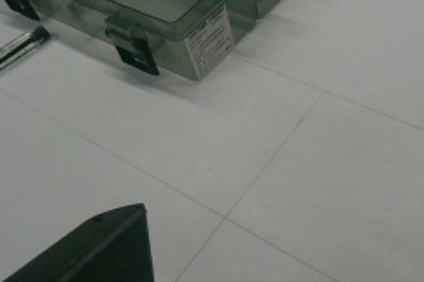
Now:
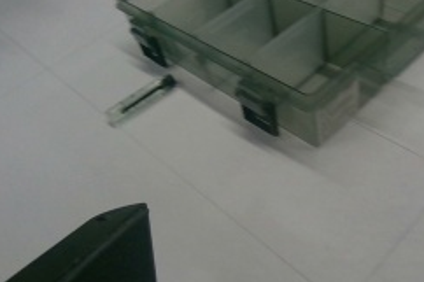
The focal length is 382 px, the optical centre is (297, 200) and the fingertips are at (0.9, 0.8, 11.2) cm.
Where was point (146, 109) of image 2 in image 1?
[19, 64]
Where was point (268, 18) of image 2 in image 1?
out of view
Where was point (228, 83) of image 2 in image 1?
[102, 27]
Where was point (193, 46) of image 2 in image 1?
out of view
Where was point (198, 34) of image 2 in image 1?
out of view
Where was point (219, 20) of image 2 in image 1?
out of view
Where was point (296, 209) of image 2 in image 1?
[179, 139]
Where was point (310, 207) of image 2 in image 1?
[192, 136]
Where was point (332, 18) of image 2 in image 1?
out of view
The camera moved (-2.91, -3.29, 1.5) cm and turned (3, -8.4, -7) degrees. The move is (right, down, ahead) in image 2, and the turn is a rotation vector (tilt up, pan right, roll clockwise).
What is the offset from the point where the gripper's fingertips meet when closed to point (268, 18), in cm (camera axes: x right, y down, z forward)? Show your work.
In image 1: out of view, so can't triangulate
Depth by eye ~ 26.3 cm
Right of the camera ~ -2.0 cm
Down from the camera ~ -12.7 cm
Offset = (right, down, depth) - fingertips = (-2.0, -12.7, 26.3) - (0.9, 0.8, 11.2) = (-2.9, -13.5, 15.1) cm
If I closed now, would that point be between the fingertips? no
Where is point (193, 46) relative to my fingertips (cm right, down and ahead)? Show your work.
In image 1: out of view, so can't triangulate
Depth by eye ~ 23.1 cm
Right of the camera = (x - centre x) * depth / focal length = (193 - 297) * 23.1 / 382 = -6.3 cm
Down from the camera = (y - centre y) * depth / focal length = (46 - 200) * 23.1 / 382 = -9.3 cm
Offset = (right, down, depth) - fingertips = (-6.3, -9.3, 23.1) - (0.9, 0.8, 11.2) = (-7.2, -10.1, 11.9) cm
If I closed now, would that point be between the fingertips? no
